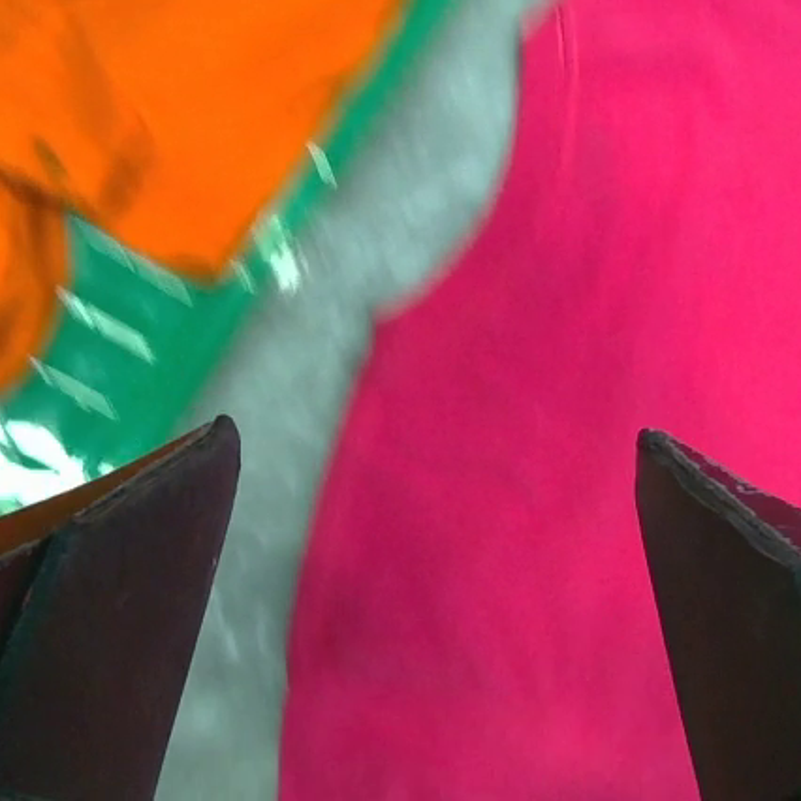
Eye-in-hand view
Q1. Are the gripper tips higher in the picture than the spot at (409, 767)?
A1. yes

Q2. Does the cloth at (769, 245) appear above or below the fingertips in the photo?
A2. above

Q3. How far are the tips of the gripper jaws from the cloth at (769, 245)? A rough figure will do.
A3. approx. 29 cm

